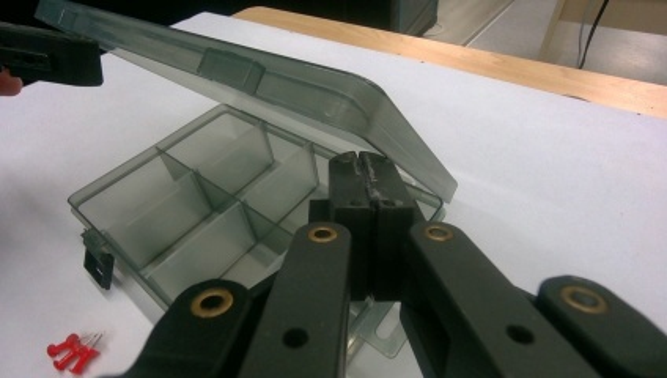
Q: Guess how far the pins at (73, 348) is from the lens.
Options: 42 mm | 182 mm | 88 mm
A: 182 mm
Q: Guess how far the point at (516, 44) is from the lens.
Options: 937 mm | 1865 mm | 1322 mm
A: 1865 mm
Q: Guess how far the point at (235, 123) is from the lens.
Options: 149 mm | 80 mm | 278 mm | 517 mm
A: 278 mm
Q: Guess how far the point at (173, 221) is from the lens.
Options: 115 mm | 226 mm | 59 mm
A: 226 mm
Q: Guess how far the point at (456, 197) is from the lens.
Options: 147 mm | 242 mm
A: 242 mm
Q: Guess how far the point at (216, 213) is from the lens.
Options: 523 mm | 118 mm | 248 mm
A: 248 mm
